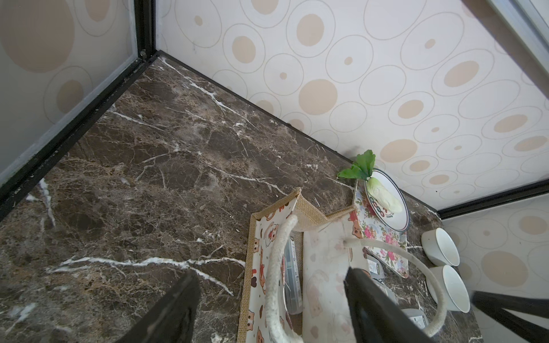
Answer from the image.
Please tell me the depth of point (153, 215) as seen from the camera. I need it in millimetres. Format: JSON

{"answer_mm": 311}

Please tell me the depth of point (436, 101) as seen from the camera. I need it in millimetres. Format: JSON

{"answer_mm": 496}

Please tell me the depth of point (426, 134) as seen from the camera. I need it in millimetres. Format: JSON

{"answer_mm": 573}

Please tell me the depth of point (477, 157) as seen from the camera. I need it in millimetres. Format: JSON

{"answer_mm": 609}

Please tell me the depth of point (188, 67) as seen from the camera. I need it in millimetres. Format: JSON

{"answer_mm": 509}

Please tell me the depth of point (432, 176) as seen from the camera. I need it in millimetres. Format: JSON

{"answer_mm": 700}

